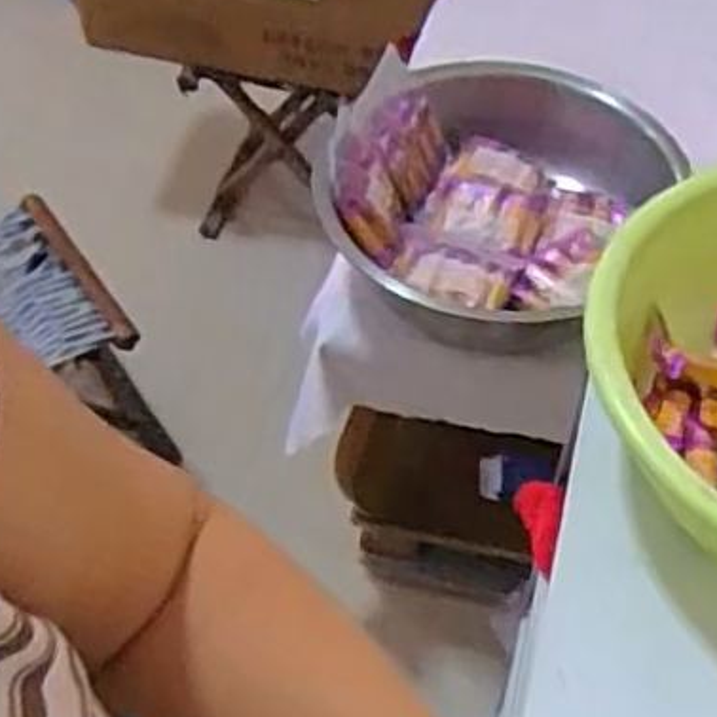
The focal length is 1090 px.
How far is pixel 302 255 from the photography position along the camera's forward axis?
6.507ft

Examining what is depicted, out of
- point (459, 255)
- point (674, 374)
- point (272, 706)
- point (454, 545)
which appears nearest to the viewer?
point (272, 706)

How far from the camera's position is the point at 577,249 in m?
1.119

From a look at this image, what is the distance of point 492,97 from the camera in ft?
4.006

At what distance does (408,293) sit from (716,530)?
50.8 cm

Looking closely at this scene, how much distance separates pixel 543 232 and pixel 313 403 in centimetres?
30.8

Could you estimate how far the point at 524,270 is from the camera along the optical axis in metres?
1.107

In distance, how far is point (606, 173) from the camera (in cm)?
120.7

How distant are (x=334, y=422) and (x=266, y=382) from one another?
2.917 ft

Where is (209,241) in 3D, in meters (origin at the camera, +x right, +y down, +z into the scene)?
(-0.268, -0.210, 2.059)

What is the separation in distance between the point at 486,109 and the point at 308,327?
312 mm

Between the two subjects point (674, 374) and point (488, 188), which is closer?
point (674, 374)

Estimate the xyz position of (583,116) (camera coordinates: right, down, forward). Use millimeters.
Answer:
(243, -259, 1187)

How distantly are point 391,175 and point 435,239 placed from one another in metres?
0.100

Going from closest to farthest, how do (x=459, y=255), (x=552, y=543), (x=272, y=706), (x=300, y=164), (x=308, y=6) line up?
1. (x=272, y=706)
2. (x=552, y=543)
3. (x=459, y=255)
4. (x=308, y=6)
5. (x=300, y=164)

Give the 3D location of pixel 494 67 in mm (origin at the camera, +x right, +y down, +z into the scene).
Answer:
(149, -314, 1208)

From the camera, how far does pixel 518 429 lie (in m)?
1.151

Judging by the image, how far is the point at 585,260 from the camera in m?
1.110

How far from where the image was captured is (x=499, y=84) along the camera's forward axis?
1.208 meters

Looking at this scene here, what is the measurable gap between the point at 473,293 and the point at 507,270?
1.77 inches

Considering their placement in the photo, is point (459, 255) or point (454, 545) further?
point (454, 545)

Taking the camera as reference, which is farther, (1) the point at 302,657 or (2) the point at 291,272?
(2) the point at 291,272

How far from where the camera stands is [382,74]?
121.8 centimetres
